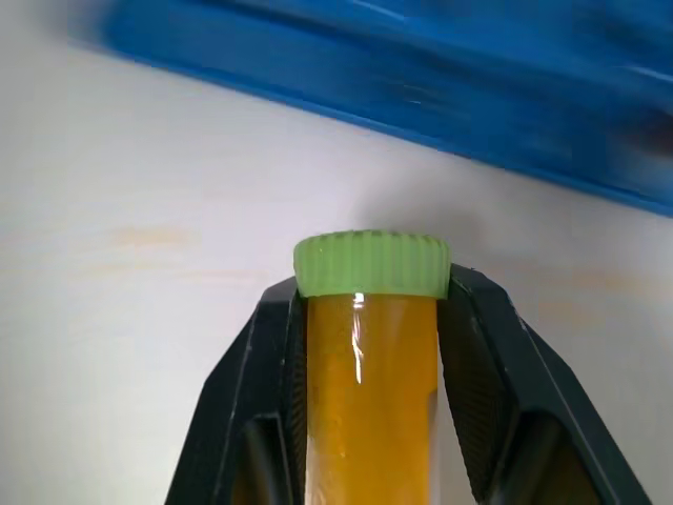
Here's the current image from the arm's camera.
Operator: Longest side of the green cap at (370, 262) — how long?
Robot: 3.2 cm
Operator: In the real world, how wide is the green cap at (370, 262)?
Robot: 1.2 cm
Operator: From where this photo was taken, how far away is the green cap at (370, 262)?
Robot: 7.8 cm
